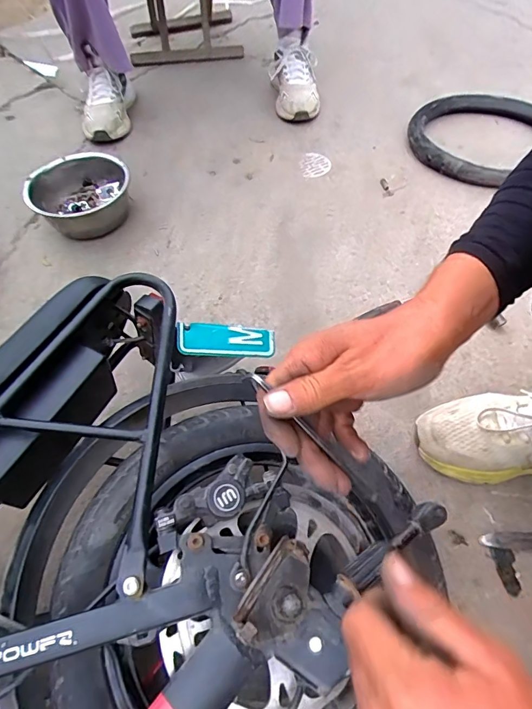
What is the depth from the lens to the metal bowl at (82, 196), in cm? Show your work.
Edges: (22, 196), (129, 196)
Real size across the view ≈ 19.3 cm
Size in the image = 129 − 22 = 107 px
Focal length ≈ 420 px
Distance = focal length × real size / size in the image = 420 × 19.3 / 107 = 75.8 cm
